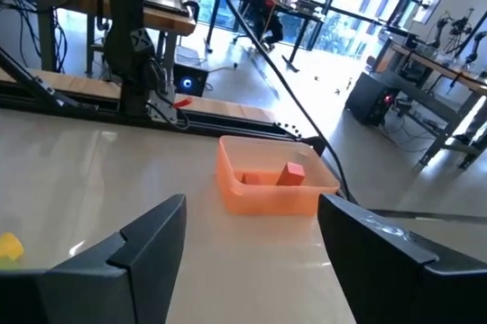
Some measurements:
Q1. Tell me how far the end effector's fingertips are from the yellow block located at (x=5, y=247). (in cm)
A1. 29.8

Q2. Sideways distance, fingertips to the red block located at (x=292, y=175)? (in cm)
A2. 8.7 to the right

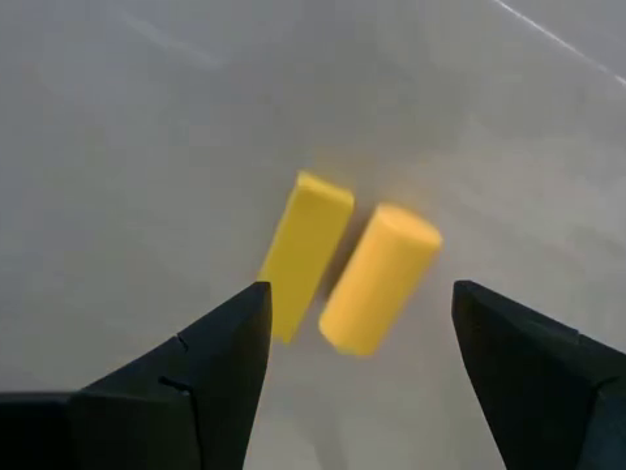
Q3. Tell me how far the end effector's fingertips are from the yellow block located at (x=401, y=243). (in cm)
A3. 6.0

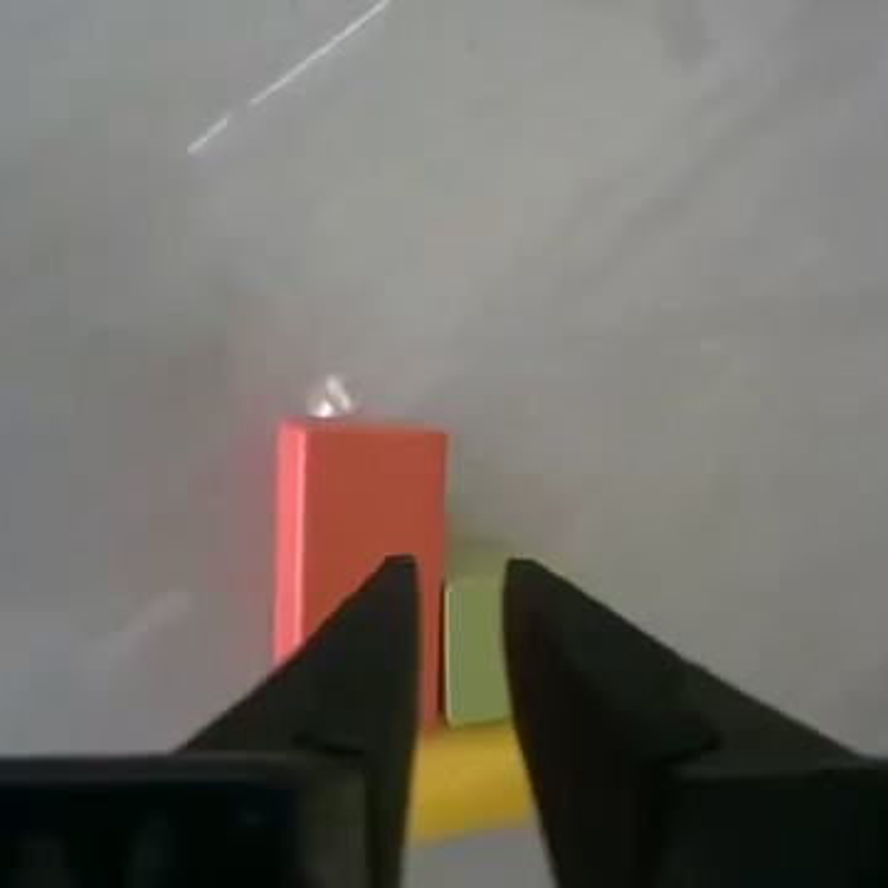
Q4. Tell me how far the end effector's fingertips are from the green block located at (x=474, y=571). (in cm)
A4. 5.7

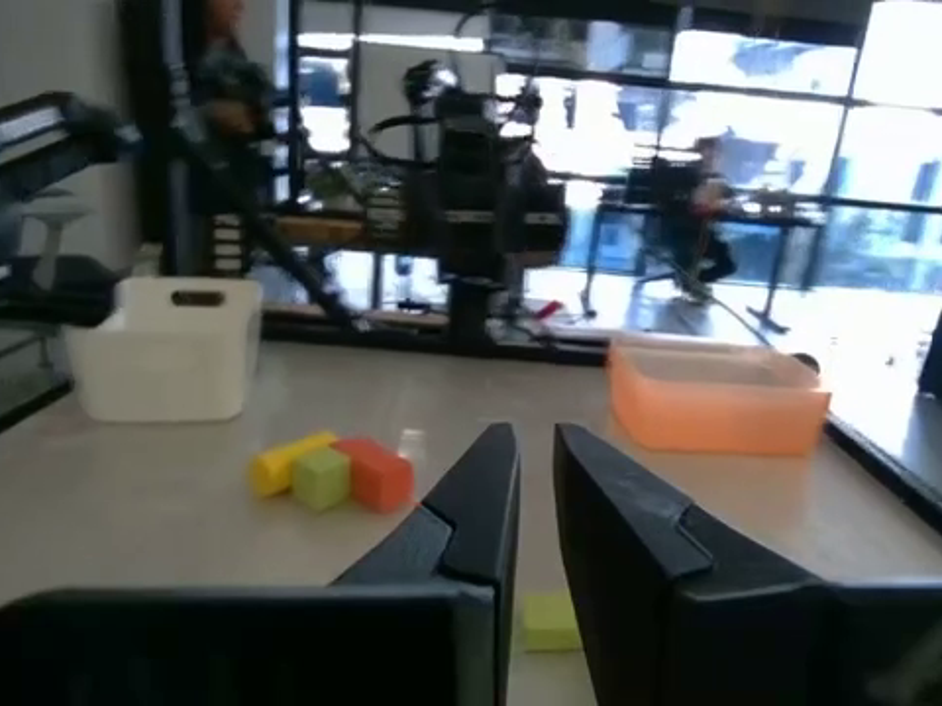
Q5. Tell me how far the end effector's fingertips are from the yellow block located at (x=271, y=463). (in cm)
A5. 36.0

